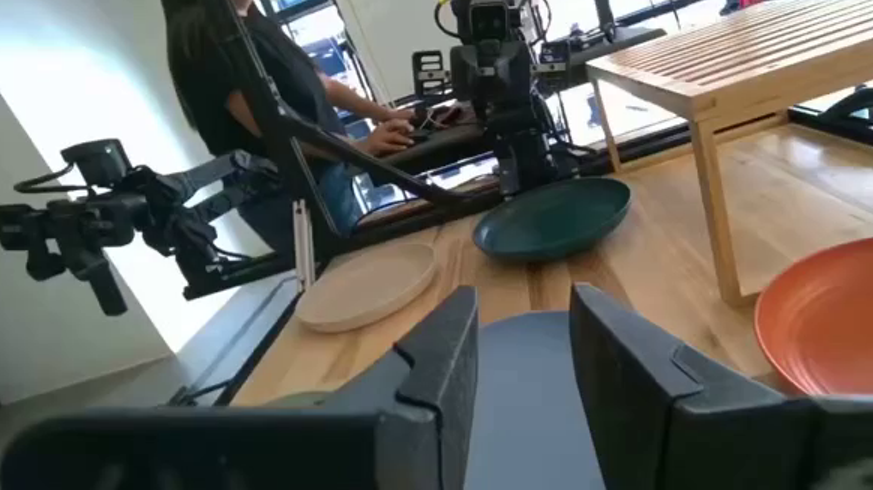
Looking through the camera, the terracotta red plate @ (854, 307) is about thirty-two centimetres away.
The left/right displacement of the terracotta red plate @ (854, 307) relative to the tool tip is twenty-four centimetres to the right.
